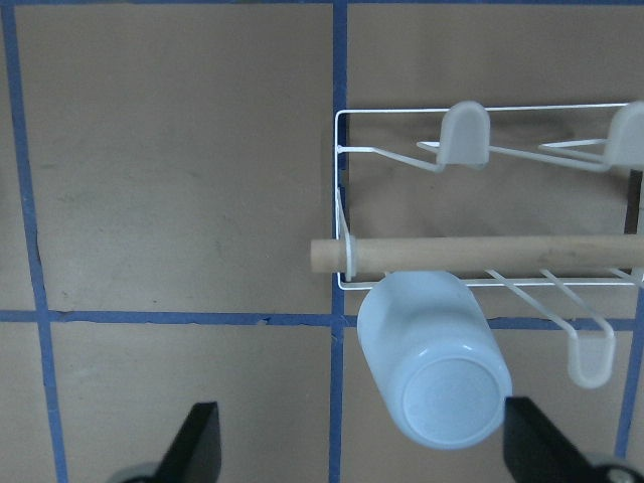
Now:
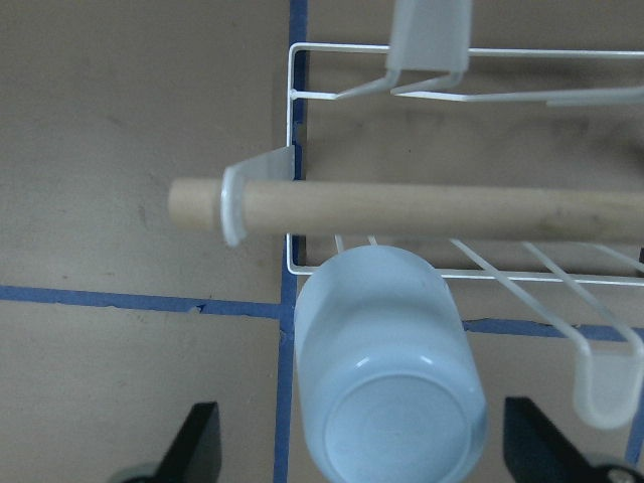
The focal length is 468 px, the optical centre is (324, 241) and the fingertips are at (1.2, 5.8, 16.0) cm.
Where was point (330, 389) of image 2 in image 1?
[404, 371]
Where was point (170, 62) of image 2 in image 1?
[238, 127]
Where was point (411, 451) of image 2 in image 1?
[461, 410]
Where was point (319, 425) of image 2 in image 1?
[398, 395]
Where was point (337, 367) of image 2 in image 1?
[407, 356]
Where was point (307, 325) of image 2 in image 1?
[376, 329]
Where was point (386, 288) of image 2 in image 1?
[433, 300]
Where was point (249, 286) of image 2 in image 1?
[305, 301]
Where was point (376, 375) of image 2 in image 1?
[435, 359]
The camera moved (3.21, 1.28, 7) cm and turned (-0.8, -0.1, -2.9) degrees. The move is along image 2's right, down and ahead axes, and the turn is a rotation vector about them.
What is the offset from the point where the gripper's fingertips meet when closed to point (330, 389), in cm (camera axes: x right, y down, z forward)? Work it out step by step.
Same point in image 1: (404, 371)
Lens distortion: small
With the camera's turn undone = (404, 371) rotated by (0.8, 0.1, 2.9) degrees = (398, 368)
Disparity in x = 398 − 330 = 68 px
Pixels from centre = 398 − 324 = 74 px
Depth = (focal length × move right − pixels from centre × move ahead) / disparity = (468 × 3.21 − 74 × 7) / 68 = (1502.28 − 518) / 68 = 984.28 / 68 = 14.5 cm
Right of the camera = (x − centre x) × depth / focal length = (330 − 324) × 14.5 / 468 = 0.2 cm
Down from the camera = (y − centre y) × depth / focal length = (389 − 241) × 14.5 / 468 = 4.6 cm
From the fingertips = (right, down, depth) − fingertips = (0.2, 4.6, 14.5) − (1.2, 5.8, 16.0) = (-1.0, -1.2, -1.5) cm
Between the fingers? maybe
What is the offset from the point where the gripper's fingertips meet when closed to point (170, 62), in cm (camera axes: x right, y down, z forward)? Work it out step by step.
Same point in image 1: (238, 127)
Lens distortion: small
With the camera's turn undone = (238, 127) rotated by (0.8, 0.1, 2.9) degrees = (245, 116)
Disparity in x = 245 − 170 = 75 px
Pixels from centre = 245 − 324 = -79 px
Depth = (focal length × move right − pixels from centre × move ahead) / disparity = (468 × 3.21 − (-79) × 7) / 75 = (1502.28 − (-553)) / 75 = 2055.28 / 75 = 27.4 cm
Right of the camera = (x − centre x) × depth / focal length = (170 − 324) × 27.4 / 468 = -9.0 cm
Down from the camera = (y − centre y) × depth / focal length = (62 − 241) × 27.4 / 468 = -10.5 cm
From the fingertips = (right, down, depth) − fingertips = (-9.0, -10.5, 27.4) − (1.2, 5.8, 16.0) = (-10.2, -16.3, 11.4) cm
Between the fingers? no
